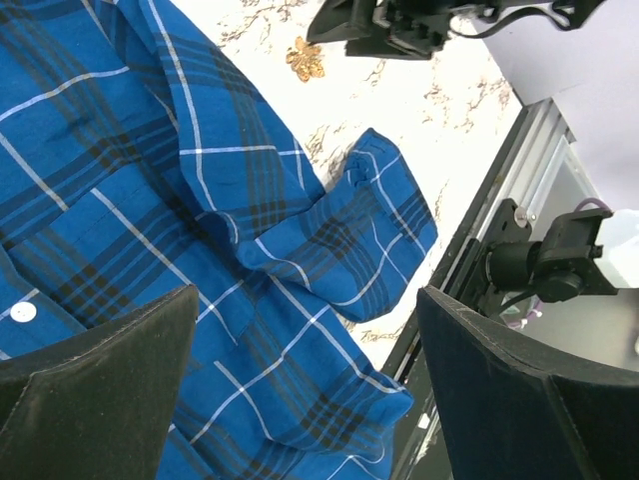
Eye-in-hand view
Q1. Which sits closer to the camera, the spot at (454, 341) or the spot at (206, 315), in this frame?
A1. the spot at (454, 341)

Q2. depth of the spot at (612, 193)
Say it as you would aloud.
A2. sixty-eight centimetres

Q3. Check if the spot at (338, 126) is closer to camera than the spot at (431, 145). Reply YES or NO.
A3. YES

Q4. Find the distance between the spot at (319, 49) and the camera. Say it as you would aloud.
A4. thirty-nine centimetres

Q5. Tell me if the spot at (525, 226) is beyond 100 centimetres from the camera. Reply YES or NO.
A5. NO

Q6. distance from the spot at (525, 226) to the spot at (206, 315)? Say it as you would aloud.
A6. forty-six centimetres

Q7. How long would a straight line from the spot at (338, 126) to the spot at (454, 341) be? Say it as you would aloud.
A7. thirty-three centimetres

